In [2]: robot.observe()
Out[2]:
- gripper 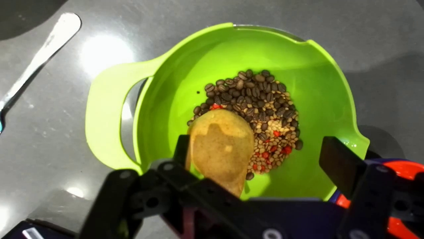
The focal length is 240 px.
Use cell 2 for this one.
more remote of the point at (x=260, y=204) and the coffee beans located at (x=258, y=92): the coffee beans located at (x=258, y=92)
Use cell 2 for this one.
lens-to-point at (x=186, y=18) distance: 0.267 metres
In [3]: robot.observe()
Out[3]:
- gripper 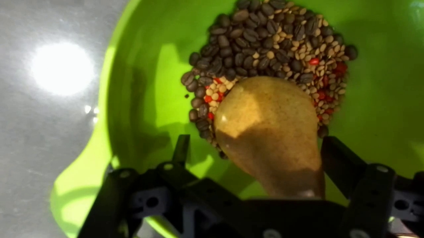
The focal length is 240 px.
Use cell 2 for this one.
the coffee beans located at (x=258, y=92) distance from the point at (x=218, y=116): 0.064 metres
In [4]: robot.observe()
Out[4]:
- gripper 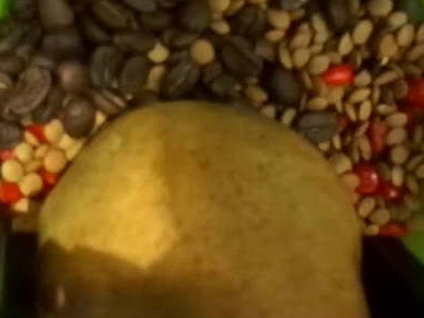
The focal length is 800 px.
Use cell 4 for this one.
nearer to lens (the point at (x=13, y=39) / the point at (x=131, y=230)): the point at (x=131, y=230)
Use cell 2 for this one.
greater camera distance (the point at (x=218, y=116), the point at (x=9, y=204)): the point at (x=9, y=204)
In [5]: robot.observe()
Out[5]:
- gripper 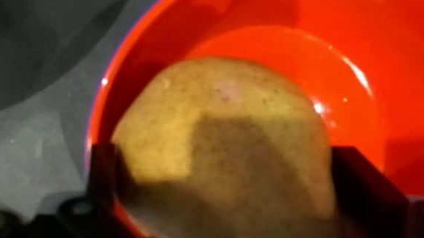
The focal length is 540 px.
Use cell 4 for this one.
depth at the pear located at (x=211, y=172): 0.155 metres
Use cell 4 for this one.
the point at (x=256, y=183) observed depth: 0.157 metres
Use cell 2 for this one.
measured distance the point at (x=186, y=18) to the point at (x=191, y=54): 0.058 metres
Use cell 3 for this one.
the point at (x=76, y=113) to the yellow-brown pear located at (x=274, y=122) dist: 0.144 metres
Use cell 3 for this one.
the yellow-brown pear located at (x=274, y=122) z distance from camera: 0.145 metres
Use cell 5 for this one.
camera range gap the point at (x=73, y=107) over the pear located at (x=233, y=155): 0.071 metres
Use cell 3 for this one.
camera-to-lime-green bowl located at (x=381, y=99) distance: 0.176 metres
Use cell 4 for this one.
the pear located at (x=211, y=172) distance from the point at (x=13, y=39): 0.057 metres
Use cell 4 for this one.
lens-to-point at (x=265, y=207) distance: 0.153 metres
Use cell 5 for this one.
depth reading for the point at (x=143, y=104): 0.162 metres
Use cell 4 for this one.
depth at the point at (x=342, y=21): 0.198 metres
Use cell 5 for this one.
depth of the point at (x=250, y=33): 0.219 metres
